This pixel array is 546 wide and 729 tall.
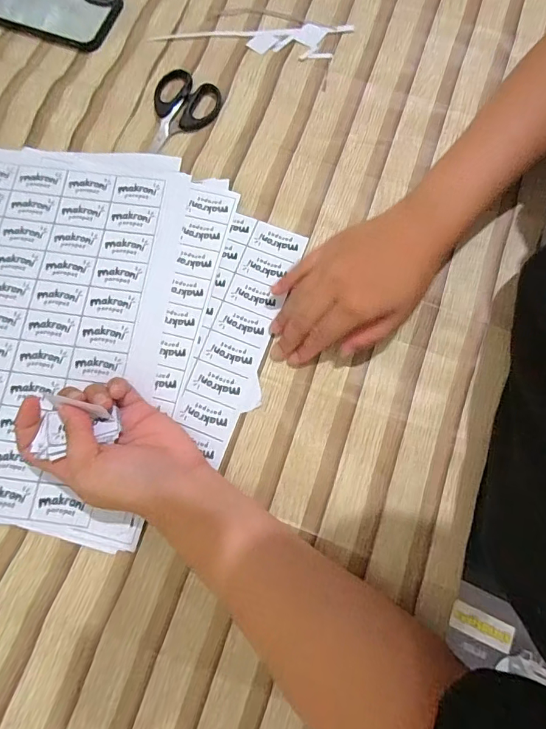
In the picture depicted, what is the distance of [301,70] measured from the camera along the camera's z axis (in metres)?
0.369

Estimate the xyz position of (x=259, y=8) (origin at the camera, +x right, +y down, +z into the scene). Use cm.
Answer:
(-1.5, -36.4, 37.9)

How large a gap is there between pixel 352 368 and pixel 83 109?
13.71 inches

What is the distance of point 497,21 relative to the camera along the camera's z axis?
354 millimetres

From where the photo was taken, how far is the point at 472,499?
1.082 ft

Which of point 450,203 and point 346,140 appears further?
point 346,140

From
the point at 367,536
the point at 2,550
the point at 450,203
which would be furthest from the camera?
the point at 2,550

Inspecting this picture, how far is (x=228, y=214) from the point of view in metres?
0.363

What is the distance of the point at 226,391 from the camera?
0.357m

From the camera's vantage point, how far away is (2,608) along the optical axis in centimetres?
35.9

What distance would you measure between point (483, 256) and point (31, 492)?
16.23 inches

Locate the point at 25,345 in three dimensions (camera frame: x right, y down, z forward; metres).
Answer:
(-0.201, -0.021, 0.375)

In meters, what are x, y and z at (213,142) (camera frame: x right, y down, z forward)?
(-0.055, -0.209, 0.372)

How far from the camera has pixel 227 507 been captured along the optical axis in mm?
315

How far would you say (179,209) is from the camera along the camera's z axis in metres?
0.369

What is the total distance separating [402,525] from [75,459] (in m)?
0.235

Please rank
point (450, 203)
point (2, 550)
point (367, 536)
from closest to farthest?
point (450, 203)
point (367, 536)
point (2, 550)

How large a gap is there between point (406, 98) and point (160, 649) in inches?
19.50

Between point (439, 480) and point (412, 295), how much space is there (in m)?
0.148

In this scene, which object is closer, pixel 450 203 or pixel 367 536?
pixel 450 203

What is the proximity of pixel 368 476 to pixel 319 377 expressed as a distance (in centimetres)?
8.4

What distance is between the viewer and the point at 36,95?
1.312 feet

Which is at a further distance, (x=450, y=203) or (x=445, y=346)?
(x=445, y=346)
